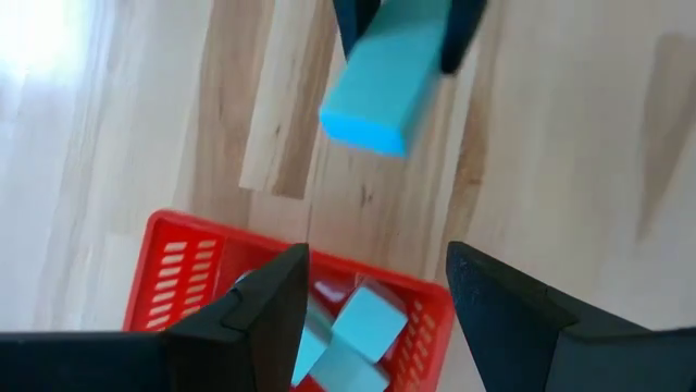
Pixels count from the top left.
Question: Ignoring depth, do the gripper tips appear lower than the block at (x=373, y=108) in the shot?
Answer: yes

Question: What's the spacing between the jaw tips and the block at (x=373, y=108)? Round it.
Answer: 5 cm

